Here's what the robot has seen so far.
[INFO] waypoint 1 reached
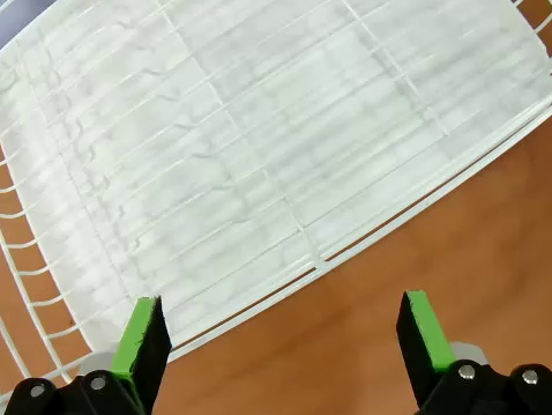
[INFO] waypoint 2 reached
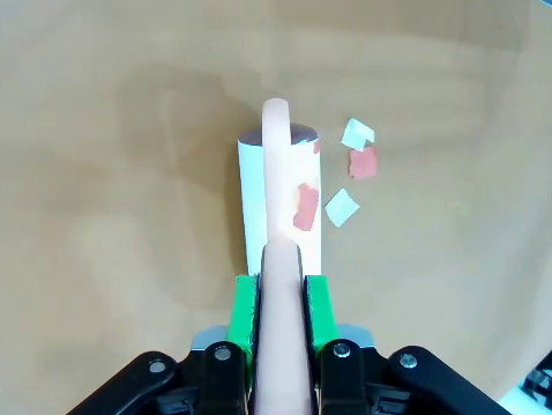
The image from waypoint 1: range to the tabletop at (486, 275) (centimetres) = 27.7
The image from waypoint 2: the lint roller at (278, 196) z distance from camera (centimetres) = 17.5
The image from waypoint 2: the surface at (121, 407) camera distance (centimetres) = 9.0
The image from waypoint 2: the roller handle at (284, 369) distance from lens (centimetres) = 11.4
